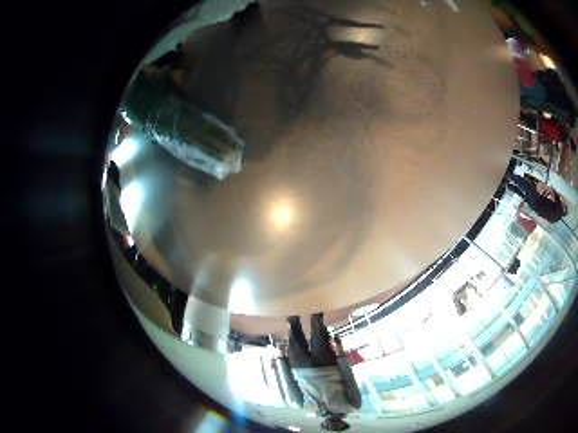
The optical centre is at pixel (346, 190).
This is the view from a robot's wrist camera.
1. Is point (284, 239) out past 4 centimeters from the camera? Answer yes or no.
yes
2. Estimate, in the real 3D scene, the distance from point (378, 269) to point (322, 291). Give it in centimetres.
approx 5.8 centimeters
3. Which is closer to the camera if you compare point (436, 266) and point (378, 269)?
That would be point (378, 269).
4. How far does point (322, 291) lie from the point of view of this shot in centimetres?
Roughly 10.9 centimeters.
